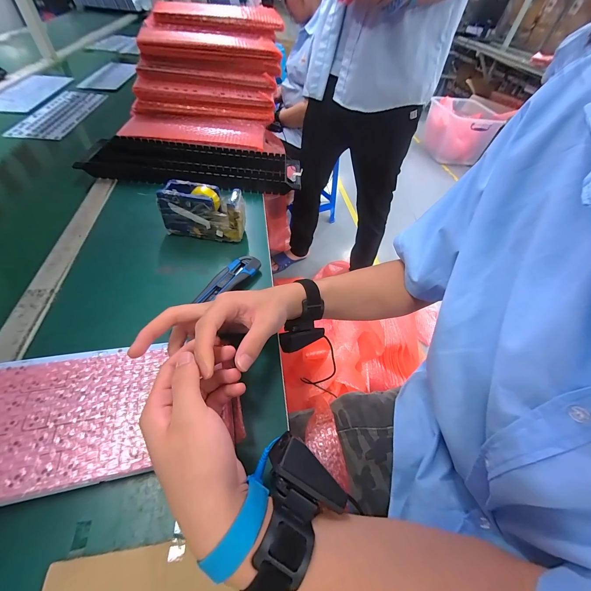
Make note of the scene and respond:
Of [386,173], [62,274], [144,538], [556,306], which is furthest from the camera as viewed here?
[386,173]

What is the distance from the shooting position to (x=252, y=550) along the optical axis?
0.568ft

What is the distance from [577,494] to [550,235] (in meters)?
0.189

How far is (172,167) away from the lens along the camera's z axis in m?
0.556

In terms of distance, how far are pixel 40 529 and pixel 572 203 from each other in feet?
1.647

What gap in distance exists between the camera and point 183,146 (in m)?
0.627

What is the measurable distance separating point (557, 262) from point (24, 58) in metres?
2.164

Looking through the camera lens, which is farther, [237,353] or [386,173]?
[386,173]

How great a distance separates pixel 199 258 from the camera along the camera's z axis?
1.494 ft

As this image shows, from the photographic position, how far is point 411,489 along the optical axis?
1.182ft

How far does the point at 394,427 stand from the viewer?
1.340 feet

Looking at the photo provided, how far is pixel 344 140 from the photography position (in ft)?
3.090

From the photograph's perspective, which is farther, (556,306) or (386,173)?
(386,173)

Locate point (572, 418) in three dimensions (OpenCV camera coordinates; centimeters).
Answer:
(20.0, 8.9, 19.4)

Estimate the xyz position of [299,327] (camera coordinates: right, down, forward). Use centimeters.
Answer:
(0.6, 4.6, 38.7)

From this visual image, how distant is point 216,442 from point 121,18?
2776 millimetres

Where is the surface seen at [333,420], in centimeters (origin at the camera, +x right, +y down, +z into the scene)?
(5.8, 19.4, 41.4)

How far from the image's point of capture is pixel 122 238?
1.504 ft

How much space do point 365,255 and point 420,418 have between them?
989 millimetres

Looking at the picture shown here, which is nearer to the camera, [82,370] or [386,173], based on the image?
[82,370]

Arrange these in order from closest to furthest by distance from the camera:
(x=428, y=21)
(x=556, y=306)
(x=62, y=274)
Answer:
(x=556, y=306) < (x=62, y=274) < (x=428, y=21)

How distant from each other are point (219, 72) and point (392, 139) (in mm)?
538

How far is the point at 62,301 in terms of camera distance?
369 millimetres
